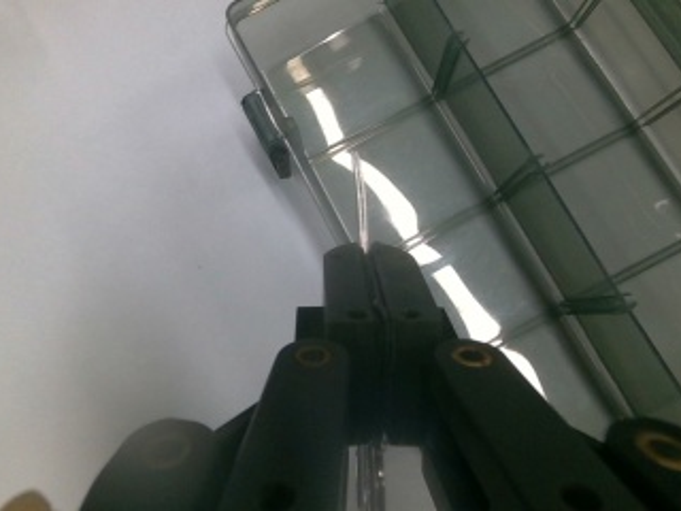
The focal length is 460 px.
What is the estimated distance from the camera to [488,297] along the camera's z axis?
17.8 cm

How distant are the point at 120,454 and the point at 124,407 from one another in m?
0.147

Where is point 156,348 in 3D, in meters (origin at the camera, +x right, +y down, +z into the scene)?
(-0.074, 0.037, 0.184)

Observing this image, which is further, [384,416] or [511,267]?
[511,267]

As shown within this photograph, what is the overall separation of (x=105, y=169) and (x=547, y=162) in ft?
0.601

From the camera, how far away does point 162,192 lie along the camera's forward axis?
0.631 ft

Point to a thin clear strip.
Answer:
[360, 201]

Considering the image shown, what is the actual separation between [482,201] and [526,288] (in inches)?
1.47

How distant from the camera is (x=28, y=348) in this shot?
188mm

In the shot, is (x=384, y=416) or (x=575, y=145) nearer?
(x=384, y=416)

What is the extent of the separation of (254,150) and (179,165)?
0.107 feet

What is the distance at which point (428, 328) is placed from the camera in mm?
79

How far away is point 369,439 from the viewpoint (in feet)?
0.279

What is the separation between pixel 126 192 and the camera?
194 millimetres

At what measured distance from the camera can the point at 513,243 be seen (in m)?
0.180

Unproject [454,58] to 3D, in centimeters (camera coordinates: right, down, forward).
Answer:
(3.9, -6.7, 15.8)

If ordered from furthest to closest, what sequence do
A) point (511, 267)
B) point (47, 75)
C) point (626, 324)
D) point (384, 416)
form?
point (47, 75)
point (511, 267)
point (626, 324)
point (384, 416)

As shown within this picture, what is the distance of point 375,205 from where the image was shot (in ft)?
0.609
